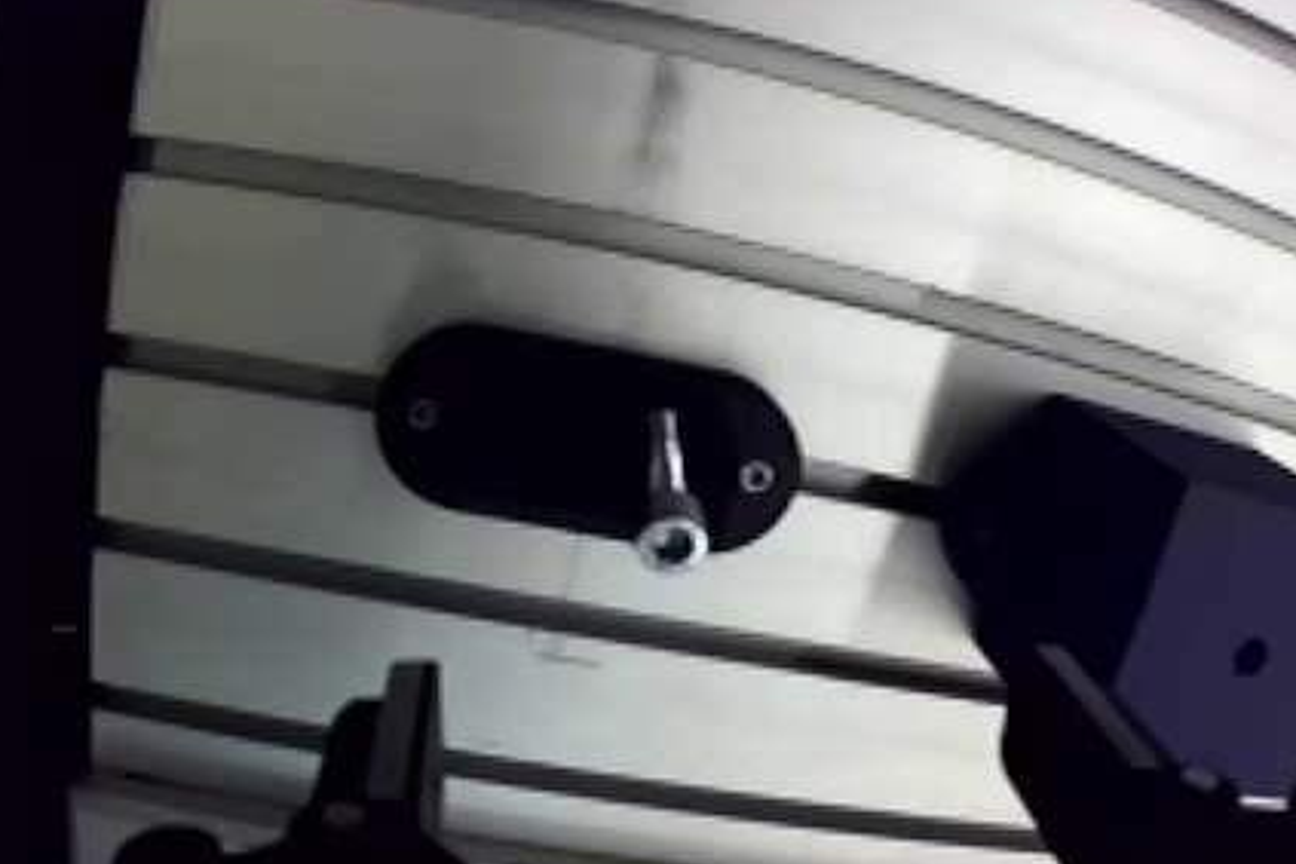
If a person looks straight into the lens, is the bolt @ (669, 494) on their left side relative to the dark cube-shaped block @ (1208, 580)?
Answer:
no
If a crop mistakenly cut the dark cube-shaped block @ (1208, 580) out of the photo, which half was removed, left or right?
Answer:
right
